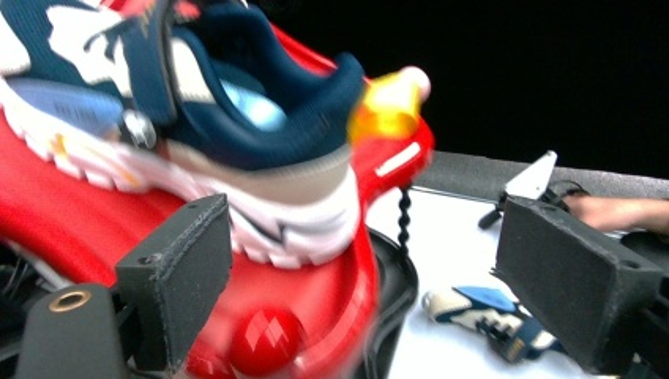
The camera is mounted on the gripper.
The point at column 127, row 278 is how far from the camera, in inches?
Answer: 2.4 inches
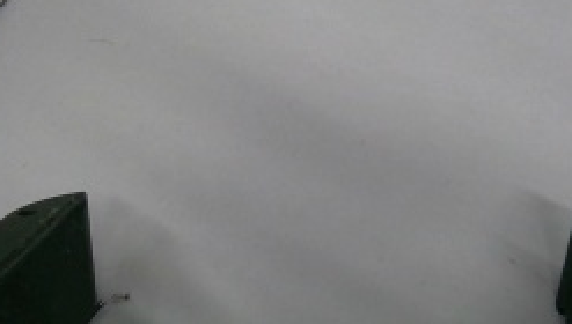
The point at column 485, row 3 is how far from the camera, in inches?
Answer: 5.4 inches
